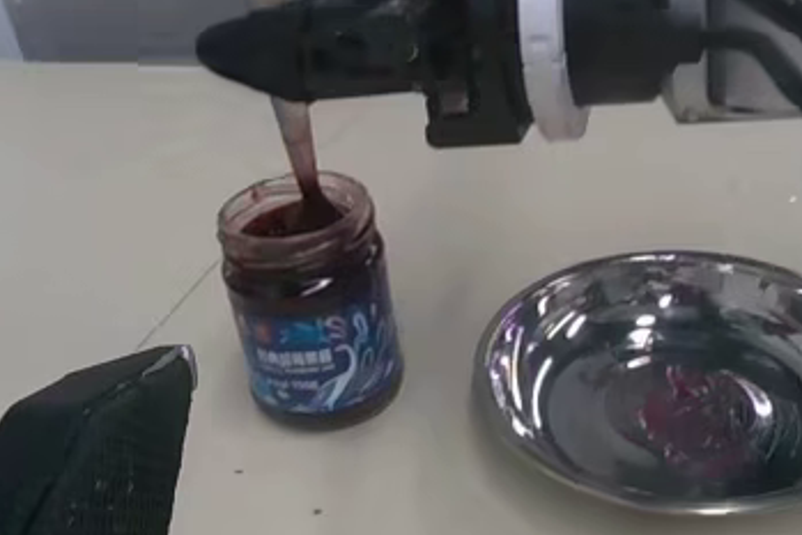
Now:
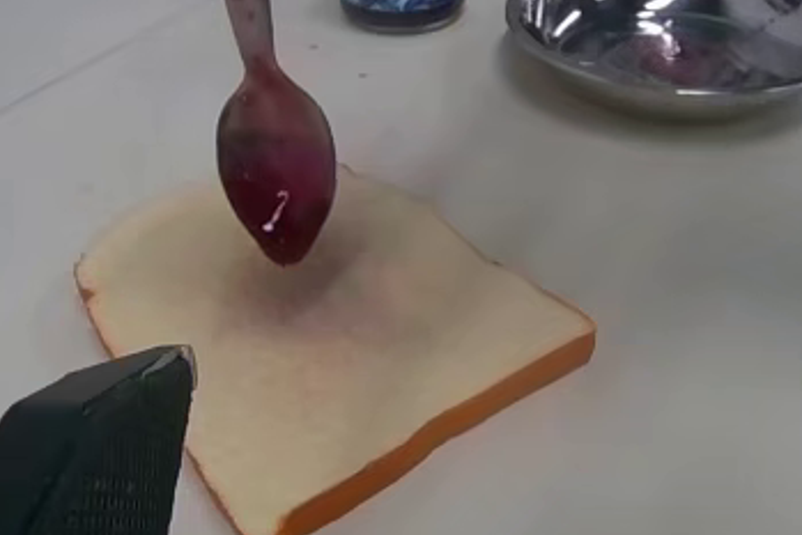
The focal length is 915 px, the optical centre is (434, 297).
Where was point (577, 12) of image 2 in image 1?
[549, 359]
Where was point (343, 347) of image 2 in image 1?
out of view
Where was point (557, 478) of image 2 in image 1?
out of view
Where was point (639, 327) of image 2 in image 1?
out of view
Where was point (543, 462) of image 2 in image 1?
out of view
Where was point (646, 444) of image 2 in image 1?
out of view
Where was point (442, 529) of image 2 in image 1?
out of view
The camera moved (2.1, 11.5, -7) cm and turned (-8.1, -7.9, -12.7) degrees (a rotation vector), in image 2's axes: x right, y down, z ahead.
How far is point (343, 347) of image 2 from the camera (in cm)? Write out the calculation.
Match in image 1: out of view, so can't triangulate
Depth by eye ≈ 23.6 cm
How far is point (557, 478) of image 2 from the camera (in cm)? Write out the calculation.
Match in image 1: out of view, so can't triangulate
Depth by eye ≈ 21.9 cm
